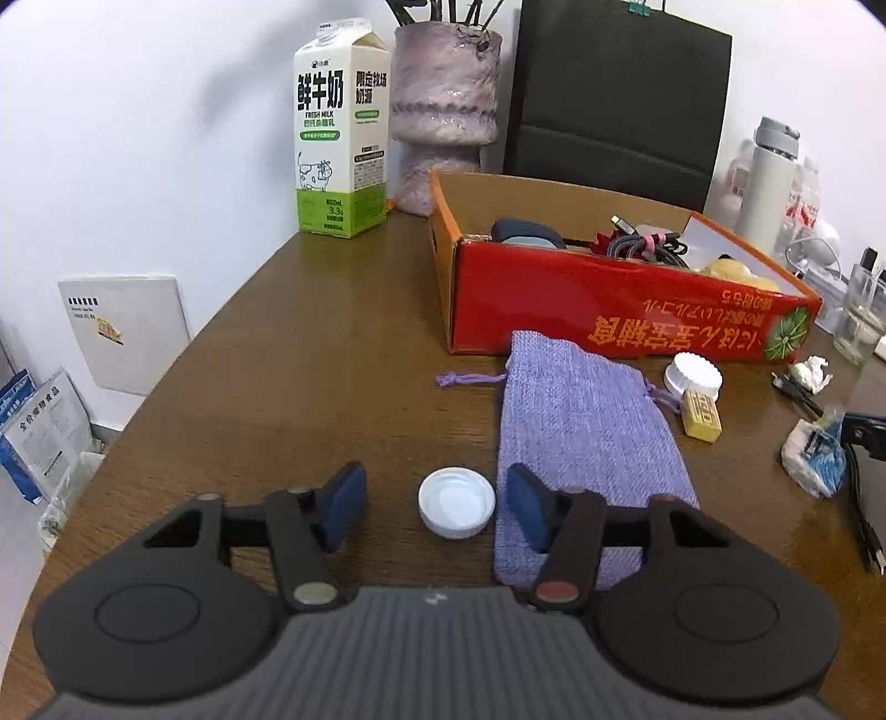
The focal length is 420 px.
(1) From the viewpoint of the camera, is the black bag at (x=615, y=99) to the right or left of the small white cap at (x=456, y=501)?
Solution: right
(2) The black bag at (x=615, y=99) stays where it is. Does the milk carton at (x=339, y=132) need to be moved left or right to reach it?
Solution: right
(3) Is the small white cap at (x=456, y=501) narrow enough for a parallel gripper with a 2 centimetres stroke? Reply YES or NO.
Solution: NO
